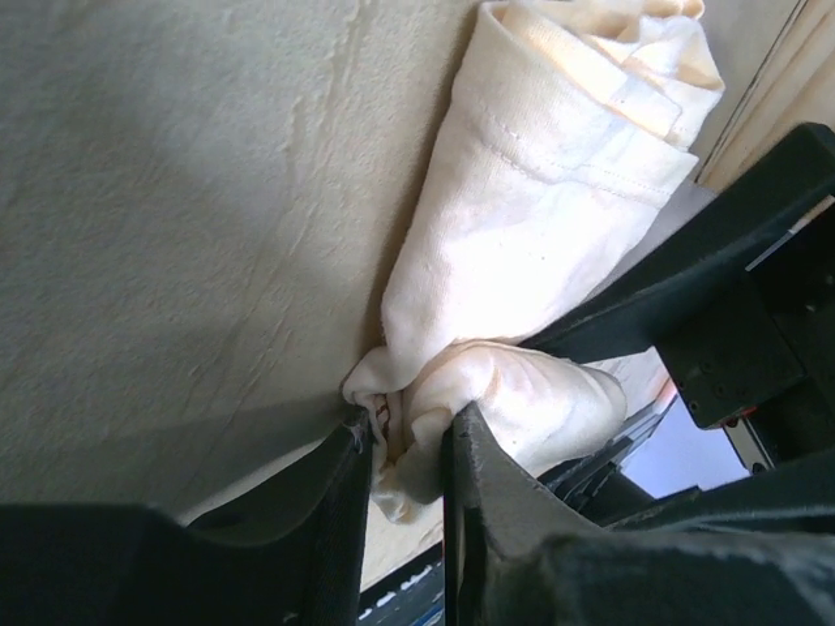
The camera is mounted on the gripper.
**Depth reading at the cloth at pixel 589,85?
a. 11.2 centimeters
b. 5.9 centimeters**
a.

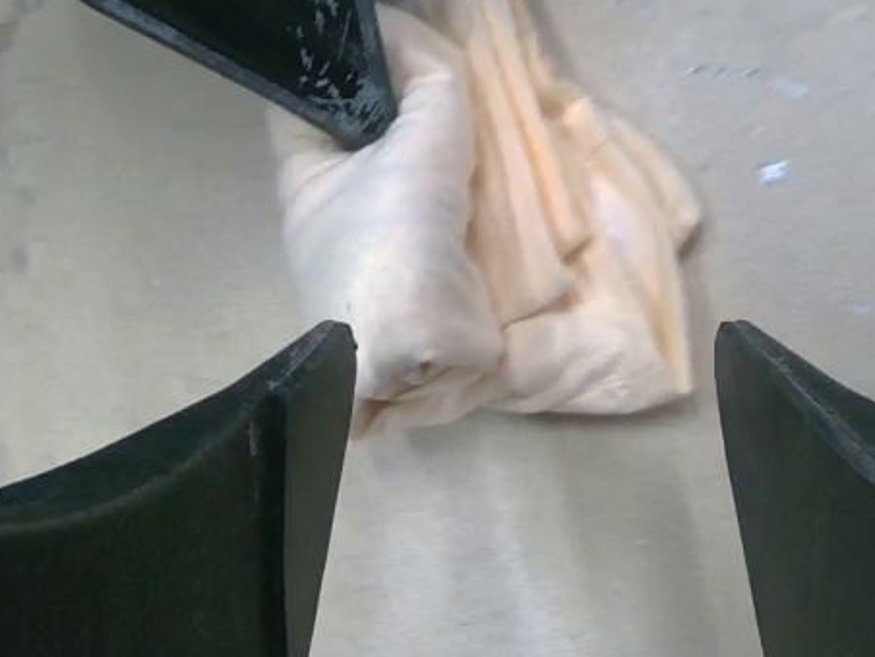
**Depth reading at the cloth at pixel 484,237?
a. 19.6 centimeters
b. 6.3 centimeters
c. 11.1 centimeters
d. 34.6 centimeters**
a.

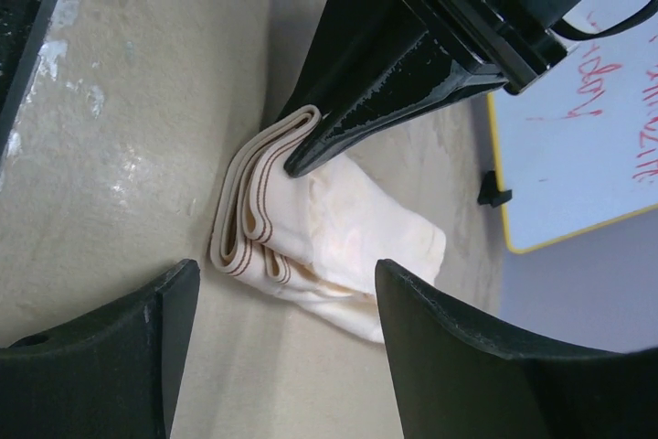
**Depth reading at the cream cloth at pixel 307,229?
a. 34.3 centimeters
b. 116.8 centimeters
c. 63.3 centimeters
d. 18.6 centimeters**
d.

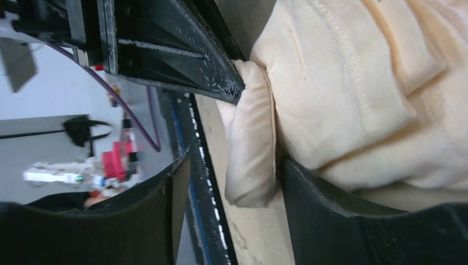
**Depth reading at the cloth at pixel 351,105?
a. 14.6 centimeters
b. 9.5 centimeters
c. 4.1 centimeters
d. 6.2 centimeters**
b.

